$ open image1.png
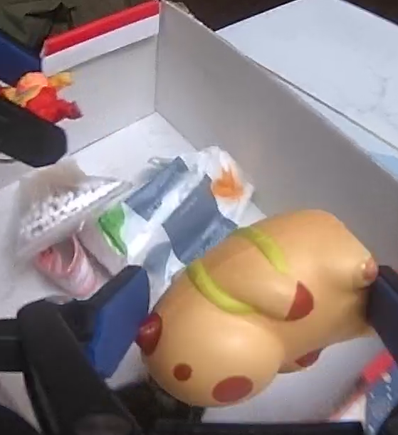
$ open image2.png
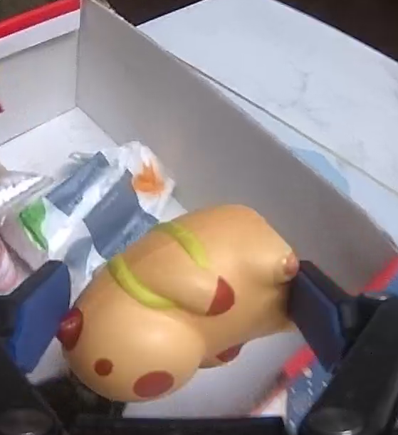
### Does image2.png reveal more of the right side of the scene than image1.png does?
Yes

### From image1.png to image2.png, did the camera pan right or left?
Right

